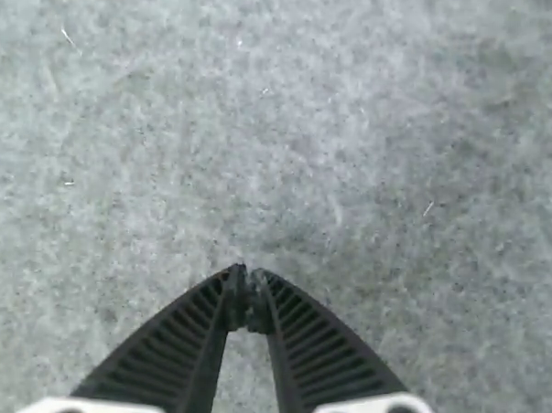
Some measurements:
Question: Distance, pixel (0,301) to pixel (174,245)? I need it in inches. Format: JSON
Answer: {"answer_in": 2.5}

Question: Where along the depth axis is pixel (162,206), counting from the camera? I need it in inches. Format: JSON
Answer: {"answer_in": 5.6}

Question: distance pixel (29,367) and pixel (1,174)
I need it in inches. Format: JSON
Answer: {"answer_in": 2.7}

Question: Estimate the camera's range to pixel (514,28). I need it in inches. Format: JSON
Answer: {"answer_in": 5.6}

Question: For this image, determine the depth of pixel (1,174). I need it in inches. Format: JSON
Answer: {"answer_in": 5.8}

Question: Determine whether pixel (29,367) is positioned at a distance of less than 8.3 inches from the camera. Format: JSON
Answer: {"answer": true}

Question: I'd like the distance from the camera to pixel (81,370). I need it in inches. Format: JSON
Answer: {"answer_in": 5.4}

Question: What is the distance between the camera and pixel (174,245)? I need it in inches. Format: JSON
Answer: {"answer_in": 5.5}

